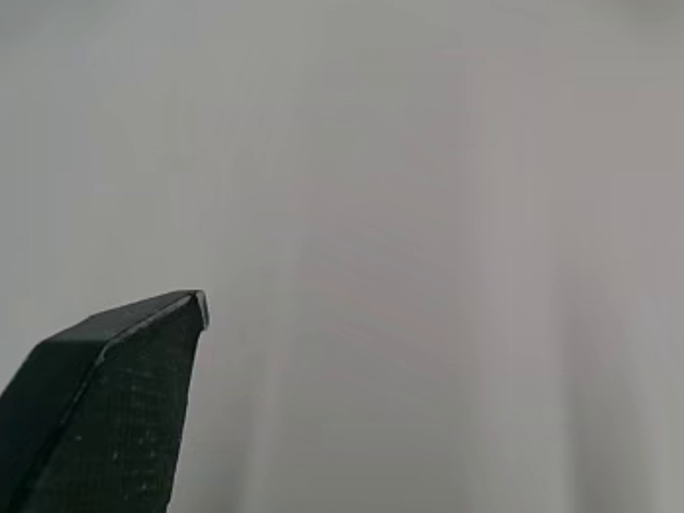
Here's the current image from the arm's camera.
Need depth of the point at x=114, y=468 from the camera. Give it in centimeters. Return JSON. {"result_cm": 7.7}
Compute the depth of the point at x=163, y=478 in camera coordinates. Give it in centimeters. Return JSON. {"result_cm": 8.9}
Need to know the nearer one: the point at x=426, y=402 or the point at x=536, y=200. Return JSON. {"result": "point at x=426, y=402"}
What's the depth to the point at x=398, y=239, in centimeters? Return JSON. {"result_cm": 20.5}
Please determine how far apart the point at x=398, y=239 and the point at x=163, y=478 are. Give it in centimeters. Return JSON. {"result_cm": 12.5}
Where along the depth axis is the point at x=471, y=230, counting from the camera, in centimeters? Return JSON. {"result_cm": 20.3}
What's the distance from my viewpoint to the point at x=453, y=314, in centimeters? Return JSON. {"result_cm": 18.8}
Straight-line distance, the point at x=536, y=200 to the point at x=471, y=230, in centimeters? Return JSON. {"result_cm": 2.0}
